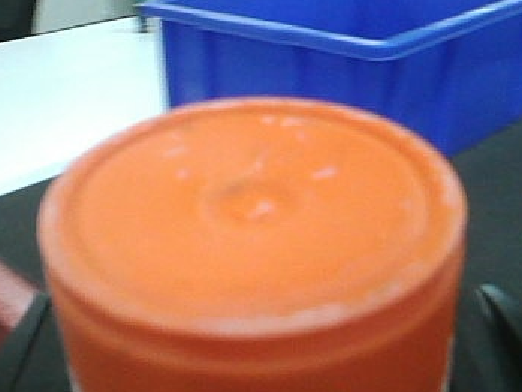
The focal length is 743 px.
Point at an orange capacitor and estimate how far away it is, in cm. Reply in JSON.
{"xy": [253, 296], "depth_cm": 7.0}
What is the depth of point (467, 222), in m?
0.721
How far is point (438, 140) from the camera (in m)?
0.826
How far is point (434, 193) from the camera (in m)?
0.083
